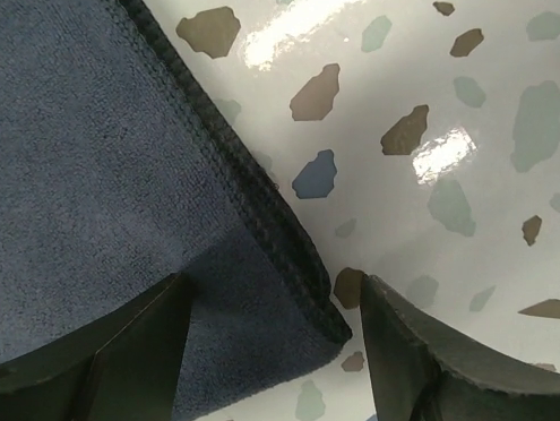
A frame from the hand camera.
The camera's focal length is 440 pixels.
Where along the depth axis is the spot at (122, 335), counting from the camera in cm?

9.3 centimeters

Depth to the spot at (413, 401), please. I need it in cm.

8.5 centimeters

what is distance of the spot at (56, 103) to the camera
I need it in cm.

13.9 centimeters

Judging by depth only, is the spot at (430, 398) nearer to the viewer than the spot at (250, 189)? Write 1 for yes and 0 for no.

1

What is the Euclidean distance between the spot at (56, 103) and the spot at (413, 401) in cm?

13.0 centimeters

